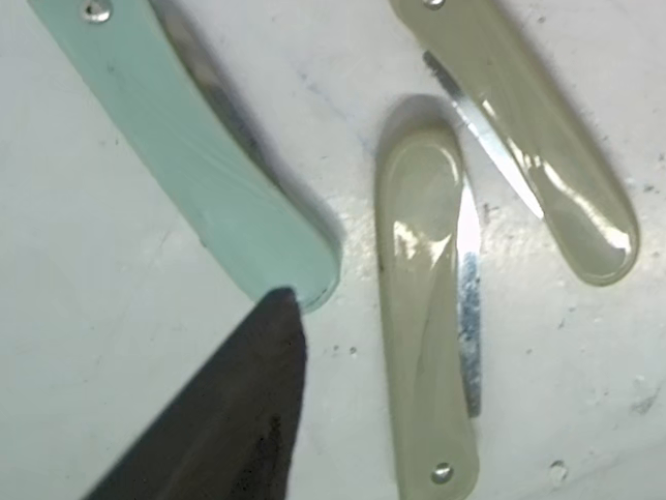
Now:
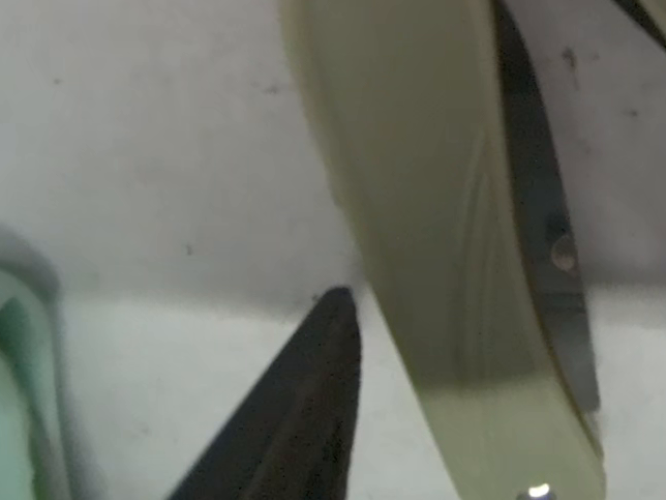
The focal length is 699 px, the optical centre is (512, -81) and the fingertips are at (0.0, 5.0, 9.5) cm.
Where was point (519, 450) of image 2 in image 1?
[437, 439]
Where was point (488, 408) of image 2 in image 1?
[424, 407]
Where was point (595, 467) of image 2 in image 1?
[474, 457]
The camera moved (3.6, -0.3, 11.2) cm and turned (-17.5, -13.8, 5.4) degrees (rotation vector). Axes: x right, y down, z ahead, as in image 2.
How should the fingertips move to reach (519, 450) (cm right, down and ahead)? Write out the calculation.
Match in image 1: (437, 439)
Lens distortion: small
With the camera's turn undone = (437, 439) rotated by (17.5, 13.8, -5.4) degrees = (639, 161)
Parallax in y = 161 − 450 = -289 px
Pixels from centre = 161 − (-81) = 242 px
Depth = (focal length × move down − pixels from centre × move ahead) ÷ parallax = (699 × (-0.3) − 242 × 11.2) ÷ (-289) = (-209.7 − 2710.4) ÷ (-289) = -2920.1 ÷ (-289) = 10.1 cm
Right of the camera ≈ 0.1 cm
Down from the camera ≈ 7.2 cm
From the fingertips = (right, down, depth) − fingertips = (0.1, 7.2, 10.1) − (0.0, 5.0, 9.5) = (0.1, 2.2, 0.6) cm
Between the fingers? no
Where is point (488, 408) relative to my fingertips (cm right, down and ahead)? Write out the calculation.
Match in image 1: (424, 407)
Lens distortion: small
With the camera's turn undone = (424, 407) rotated by (17.5, 13.8, -5.4) degrees = (626, 137)
Parallax in y = 137 − 408 = -271 px
Pixels from centre = 137 − (-81) = 218 px
Depth = (focal length × move down − pixels from centre × move ahead) ÷ parallax = (699 × (-0.3) − 218 × 11.2) ÷ (-271) = (-209.7 − 2441.6) ÷ (-271) = -2651.3 ÷ (-271) = 9.8 cm
Right of the camera ≈ -0.4 cm
Down from the camera ≈ 6.4 cm
From the fingertips = (right, down, depth) − fingertips = (-0.4, 6.4, 9.8) − (0.0, 5.0, 9.5) = (-0.4, 1.4, 0.3) cm
Between the fingers? maybe
